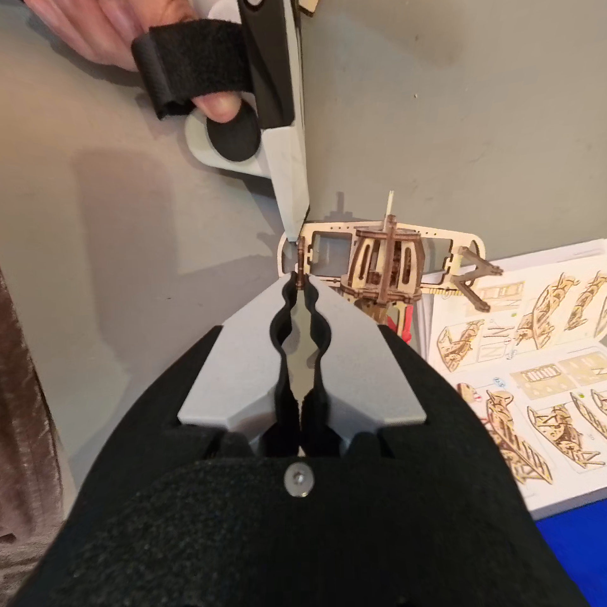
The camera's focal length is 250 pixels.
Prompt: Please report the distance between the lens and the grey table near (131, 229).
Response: 16.0 cm.

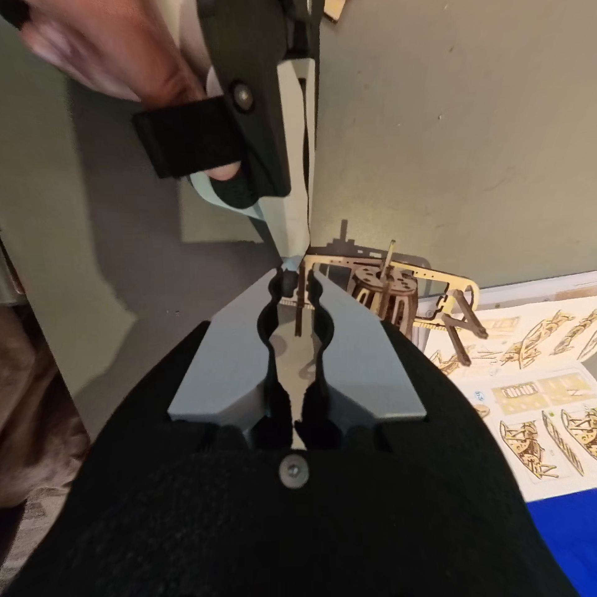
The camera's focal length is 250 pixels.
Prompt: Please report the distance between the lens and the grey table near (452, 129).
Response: 15.8 cm.

